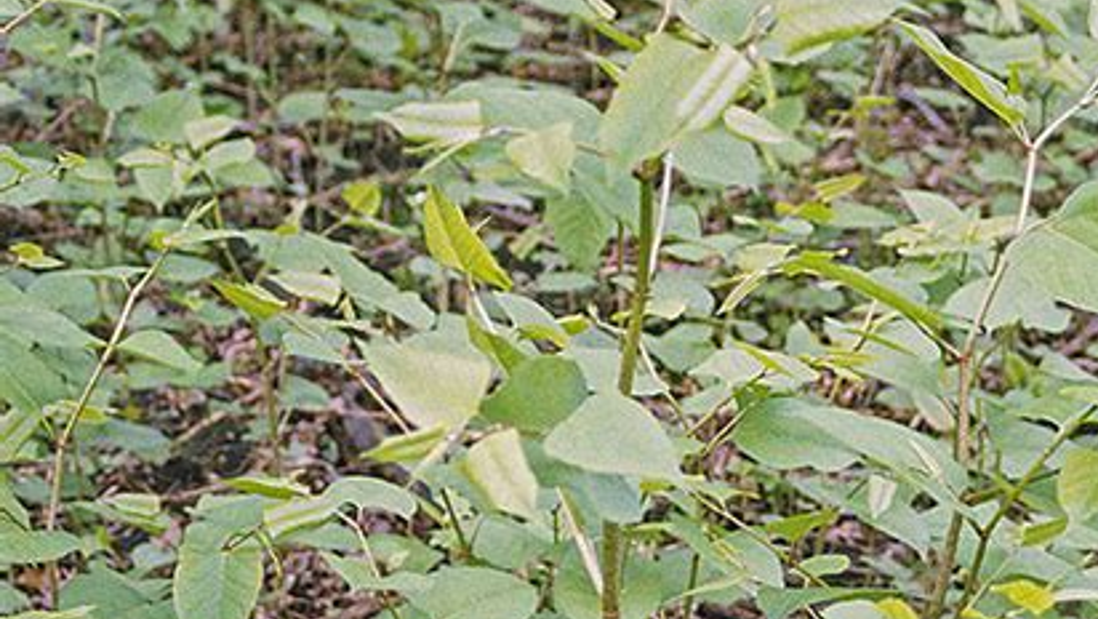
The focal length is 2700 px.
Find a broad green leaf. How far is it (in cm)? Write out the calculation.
Location: (843, 441)
Edges: (739, 422), (958, 465)
Span in the image = √((958 − 739)² + (465 − 422)²) = 223 px
Physical span ≈ 11.7 cm
Distance from the camera = focal length × physical span / span in the image = 2700 × 11.7 / 223 = 141.7 cm
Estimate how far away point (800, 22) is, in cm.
125.5
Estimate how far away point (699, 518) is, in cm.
151.0
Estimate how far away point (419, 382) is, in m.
1.189
